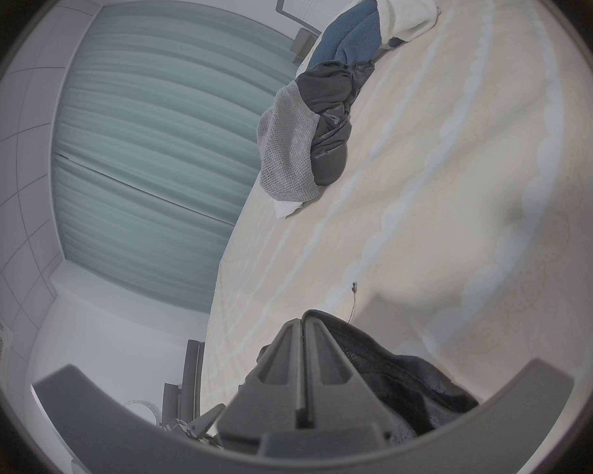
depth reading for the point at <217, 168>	128 cm
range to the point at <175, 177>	122 cm
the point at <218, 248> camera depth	169 cm
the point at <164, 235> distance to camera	147 cm
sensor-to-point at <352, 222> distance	16 cm
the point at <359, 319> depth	12 cm
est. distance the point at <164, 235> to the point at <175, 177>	64 cm
